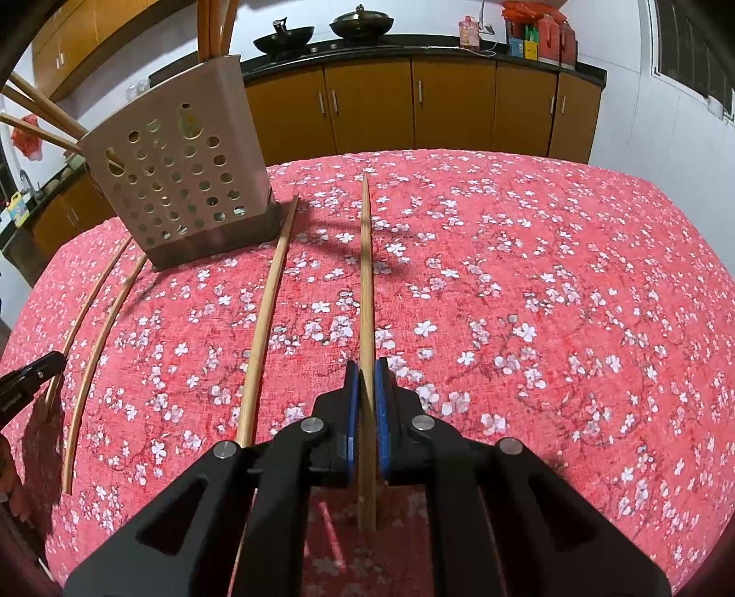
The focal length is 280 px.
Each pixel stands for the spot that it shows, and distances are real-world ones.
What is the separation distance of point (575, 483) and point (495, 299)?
11.1 centimetres

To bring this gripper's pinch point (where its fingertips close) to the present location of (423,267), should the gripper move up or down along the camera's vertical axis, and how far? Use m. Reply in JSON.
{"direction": "up", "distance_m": 0.056}

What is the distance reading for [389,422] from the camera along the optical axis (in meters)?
0.075

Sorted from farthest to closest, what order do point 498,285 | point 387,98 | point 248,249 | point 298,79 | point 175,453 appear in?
1. point 387,98
2. point 298,79
3. point 248,249
4. point 498,285
5. point 175,453

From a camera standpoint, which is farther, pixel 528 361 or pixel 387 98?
pixel 387 98

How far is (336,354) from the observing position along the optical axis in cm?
13.9

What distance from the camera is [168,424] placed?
0.116 m

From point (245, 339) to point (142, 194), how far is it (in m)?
0.141

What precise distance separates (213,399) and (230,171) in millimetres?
143

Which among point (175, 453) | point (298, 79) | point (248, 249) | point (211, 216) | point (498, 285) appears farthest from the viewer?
point (298, 79)

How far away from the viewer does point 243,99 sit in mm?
149

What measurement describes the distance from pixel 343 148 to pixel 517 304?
1289 mm

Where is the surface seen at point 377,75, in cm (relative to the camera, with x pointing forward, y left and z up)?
(94.2, -4.6, 95.7)

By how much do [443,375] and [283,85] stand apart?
4.300 feet

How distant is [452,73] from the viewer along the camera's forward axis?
36.51 inches

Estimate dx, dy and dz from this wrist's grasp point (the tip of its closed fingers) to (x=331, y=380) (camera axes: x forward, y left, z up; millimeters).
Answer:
(1, 18, -2)

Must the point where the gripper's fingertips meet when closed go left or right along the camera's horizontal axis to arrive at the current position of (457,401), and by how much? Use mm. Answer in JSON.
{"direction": "right", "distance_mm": 39}

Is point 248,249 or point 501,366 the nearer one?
point 501,366

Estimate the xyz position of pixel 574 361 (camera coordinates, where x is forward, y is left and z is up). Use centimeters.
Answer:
(11.9, -11.0, -3.3)

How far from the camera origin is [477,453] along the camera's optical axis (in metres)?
0.064

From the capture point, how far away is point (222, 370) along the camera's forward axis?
137 millimetres

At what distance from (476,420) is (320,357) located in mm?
81

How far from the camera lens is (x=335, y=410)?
81 millimetres

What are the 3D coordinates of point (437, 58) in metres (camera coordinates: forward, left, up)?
(0.876, -0.304, 1.044)

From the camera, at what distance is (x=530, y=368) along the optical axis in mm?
121

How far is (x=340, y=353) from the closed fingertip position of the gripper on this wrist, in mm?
20

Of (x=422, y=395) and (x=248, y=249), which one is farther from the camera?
(x=248, y=249)
